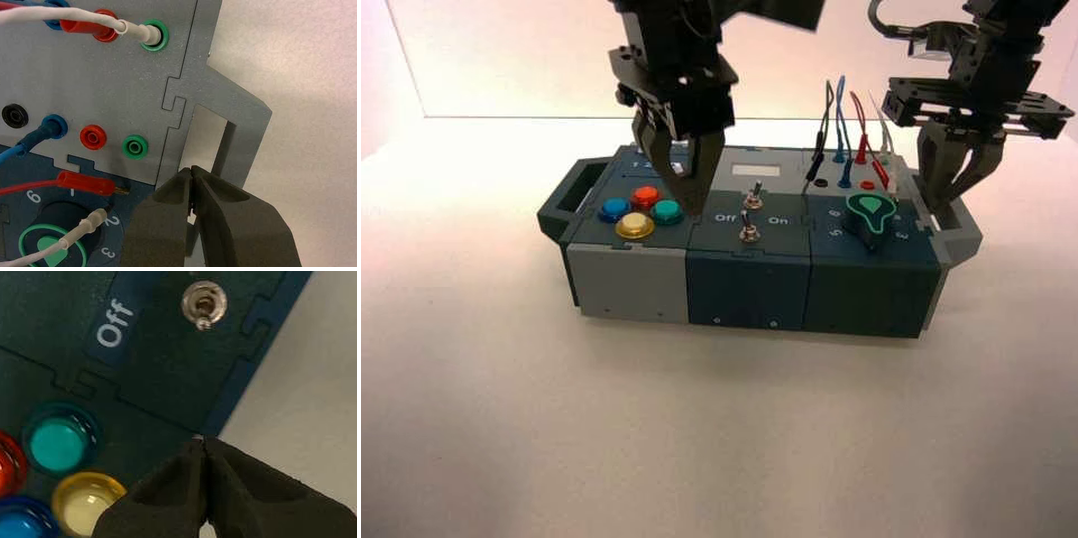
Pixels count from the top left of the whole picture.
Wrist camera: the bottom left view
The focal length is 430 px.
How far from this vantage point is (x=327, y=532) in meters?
0.077

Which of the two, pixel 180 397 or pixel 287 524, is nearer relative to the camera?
pixel 287 524

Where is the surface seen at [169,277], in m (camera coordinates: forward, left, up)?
(0.158, 0.003, 0.048)

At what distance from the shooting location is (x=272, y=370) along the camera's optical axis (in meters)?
0.265

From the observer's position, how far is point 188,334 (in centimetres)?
16.6

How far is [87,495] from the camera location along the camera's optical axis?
180 mm

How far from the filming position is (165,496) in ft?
0.309

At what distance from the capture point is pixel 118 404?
0.570ft

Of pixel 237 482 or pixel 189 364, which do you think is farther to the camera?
pixel 189 364

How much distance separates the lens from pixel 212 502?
124 mm

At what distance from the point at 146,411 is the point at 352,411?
0.163 m

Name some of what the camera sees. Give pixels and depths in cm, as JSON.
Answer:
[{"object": "bottom switch", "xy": [203, 303], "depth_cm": 16.1}, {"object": "yellow button", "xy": [83, 500], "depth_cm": 18.1}]

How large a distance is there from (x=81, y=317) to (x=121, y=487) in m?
0.075

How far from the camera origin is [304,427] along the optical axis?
0.280 meters

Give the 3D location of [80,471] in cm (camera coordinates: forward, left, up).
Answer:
(18.3, 4.2, -2.9)

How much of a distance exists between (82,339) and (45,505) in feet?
0.250

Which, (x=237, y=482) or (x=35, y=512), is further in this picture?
(x=35, y=512)

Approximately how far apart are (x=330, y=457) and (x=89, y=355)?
7.55 inches
